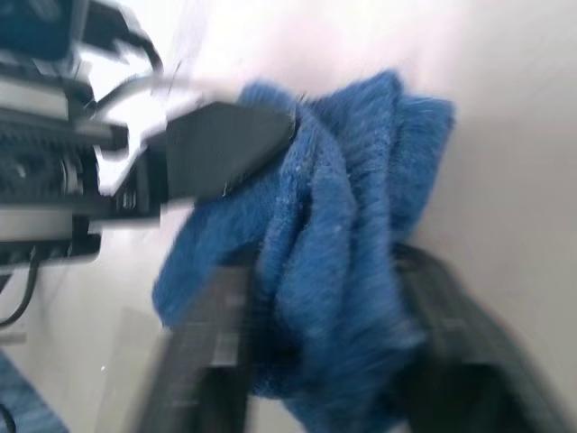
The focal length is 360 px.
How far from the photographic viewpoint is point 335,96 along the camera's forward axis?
105 millimetres

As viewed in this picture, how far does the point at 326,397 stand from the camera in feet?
0.22

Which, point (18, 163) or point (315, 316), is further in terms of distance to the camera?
point (18, 163)

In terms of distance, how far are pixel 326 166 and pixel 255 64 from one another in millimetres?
90

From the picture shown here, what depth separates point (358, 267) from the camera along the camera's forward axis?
0.228 ft

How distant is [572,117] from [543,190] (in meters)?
0.02

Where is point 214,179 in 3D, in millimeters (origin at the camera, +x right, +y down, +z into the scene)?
(-22, -12, 113)

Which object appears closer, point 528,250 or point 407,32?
point 528,250

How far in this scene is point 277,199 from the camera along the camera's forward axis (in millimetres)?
89

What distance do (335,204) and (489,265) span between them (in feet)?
0.14

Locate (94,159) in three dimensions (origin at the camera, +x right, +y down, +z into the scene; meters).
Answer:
(-0.062, -0.019, 0.114)

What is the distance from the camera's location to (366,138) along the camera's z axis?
8.9cm

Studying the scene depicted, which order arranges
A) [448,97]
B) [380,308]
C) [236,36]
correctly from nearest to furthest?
[380,308], [448,97], [236,36]

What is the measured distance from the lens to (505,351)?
6.1 cm

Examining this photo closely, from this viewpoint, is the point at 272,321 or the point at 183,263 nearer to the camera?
the point at 272,321

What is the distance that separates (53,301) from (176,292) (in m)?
0.17

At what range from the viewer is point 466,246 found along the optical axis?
87 mm

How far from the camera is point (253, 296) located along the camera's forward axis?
68 millimetres

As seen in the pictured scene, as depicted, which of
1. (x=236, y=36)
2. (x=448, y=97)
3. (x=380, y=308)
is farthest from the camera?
(x=236, y=36)

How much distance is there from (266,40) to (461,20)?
80 millimetres

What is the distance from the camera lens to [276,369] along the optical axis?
0.236 feet

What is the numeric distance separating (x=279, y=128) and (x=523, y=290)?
0.227ft

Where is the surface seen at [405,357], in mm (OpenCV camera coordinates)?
(21, 25, 61)
